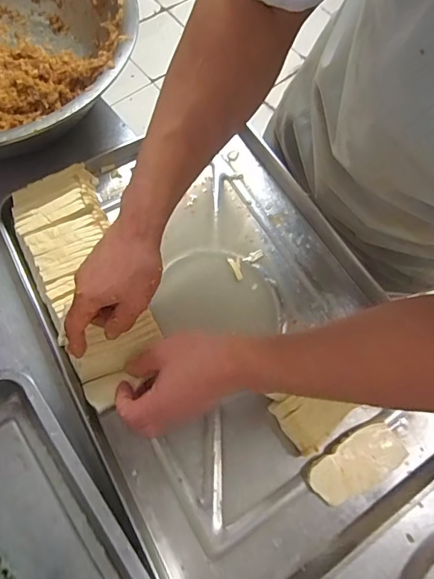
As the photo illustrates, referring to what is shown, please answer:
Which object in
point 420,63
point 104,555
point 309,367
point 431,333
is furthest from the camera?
point 104,555

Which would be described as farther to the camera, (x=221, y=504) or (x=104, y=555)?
(x=221, y=504)

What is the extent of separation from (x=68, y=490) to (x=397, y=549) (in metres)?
0.374

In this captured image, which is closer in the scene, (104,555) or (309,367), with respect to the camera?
(309,367)

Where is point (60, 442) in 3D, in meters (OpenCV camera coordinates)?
(-0.163, 0.152, 0.477)

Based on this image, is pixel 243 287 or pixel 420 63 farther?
pixel 243 287

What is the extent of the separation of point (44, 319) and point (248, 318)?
27.1 centimetres

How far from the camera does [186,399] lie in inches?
18.62

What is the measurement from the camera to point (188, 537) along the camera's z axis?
1.776ft

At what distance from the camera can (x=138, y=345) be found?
0.549 metres

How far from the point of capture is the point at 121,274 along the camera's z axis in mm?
431

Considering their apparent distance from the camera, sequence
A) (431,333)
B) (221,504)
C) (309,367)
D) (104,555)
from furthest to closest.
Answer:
(221,504) → (104,555) → (309,367) → (431,333)

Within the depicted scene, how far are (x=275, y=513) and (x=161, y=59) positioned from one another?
1703 mm

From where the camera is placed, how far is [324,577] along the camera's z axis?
524 millimetres

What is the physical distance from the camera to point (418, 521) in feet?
1.995

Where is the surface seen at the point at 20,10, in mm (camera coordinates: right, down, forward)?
(-365, -516, 714)

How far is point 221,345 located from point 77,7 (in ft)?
2.122

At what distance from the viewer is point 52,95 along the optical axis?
1.918ft

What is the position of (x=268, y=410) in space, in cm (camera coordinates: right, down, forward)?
(5.9, 14.0, 59.1)

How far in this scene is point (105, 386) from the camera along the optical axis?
22.09 inches

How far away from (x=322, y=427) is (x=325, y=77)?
1.380ft

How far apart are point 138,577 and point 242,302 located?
1.058ft

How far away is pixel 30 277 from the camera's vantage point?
1.859 ft
